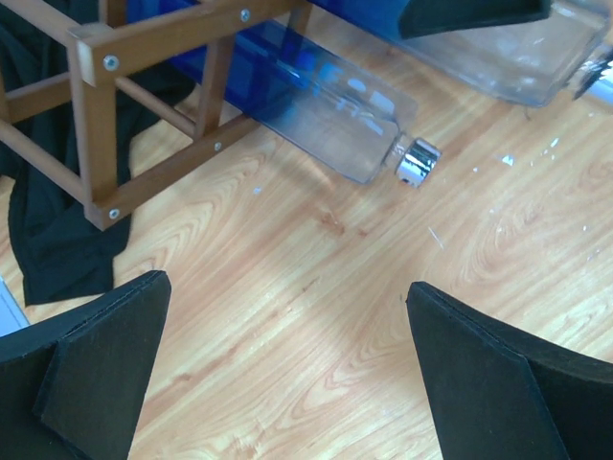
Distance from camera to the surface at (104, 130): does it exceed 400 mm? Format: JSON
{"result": false}
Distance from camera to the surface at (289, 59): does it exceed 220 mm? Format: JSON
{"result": true}
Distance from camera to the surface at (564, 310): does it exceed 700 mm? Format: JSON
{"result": false}
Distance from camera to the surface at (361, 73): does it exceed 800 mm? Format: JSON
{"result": false}
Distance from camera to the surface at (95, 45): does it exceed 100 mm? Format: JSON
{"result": true}
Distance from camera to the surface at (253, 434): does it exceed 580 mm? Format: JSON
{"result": false}
